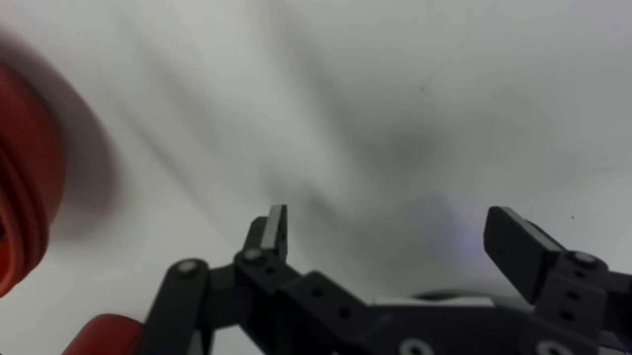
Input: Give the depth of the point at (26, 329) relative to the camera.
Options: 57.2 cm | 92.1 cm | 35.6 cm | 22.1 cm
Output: 35.6 cm
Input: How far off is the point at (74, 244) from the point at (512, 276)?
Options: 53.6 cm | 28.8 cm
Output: 28.8 cm
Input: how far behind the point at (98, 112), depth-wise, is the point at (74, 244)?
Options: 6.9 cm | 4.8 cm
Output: 6.9 cm
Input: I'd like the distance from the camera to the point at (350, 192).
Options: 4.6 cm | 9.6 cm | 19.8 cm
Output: 19.8 cm
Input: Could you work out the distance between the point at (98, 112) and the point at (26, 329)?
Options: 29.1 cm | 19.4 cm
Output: 29.1 cm
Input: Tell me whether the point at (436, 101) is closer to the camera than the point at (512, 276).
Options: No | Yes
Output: No
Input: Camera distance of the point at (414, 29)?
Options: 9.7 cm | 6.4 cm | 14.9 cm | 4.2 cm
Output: 14.9 cm
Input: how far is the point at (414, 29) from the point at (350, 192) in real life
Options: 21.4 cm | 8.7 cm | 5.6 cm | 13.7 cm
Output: 8.7 cm
